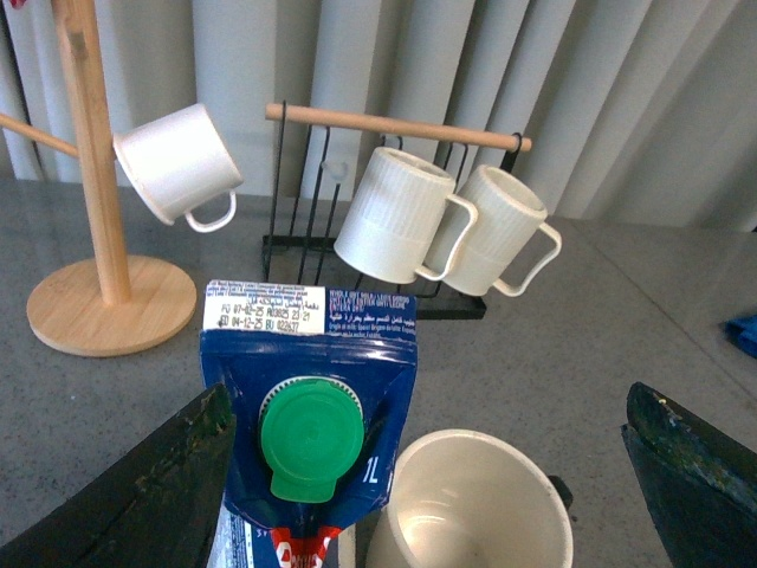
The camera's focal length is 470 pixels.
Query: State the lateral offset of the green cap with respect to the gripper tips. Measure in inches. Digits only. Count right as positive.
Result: -1.1
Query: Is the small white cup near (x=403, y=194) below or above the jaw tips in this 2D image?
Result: above
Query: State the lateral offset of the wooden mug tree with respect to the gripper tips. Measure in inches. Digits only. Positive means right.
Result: -9.1
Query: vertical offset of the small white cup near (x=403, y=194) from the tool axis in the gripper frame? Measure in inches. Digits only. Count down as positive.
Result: 2.0
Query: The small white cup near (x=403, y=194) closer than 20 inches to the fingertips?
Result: yes
